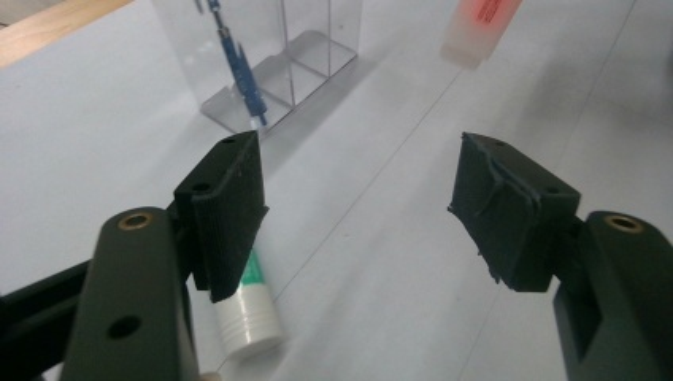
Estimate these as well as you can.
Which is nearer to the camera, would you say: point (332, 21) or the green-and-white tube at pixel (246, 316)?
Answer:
The green-and-white tube at pixel (246, 316) is the nearer one.
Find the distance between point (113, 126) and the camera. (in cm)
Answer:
The depth is 24.2 cm.
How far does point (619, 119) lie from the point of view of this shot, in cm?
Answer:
Maybe 25.2 cm.
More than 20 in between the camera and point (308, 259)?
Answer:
No.
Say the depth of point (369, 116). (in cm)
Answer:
I'd estimate 25.0 cm.
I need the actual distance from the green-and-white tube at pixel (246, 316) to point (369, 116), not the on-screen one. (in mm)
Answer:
That's roughly 161 mm.
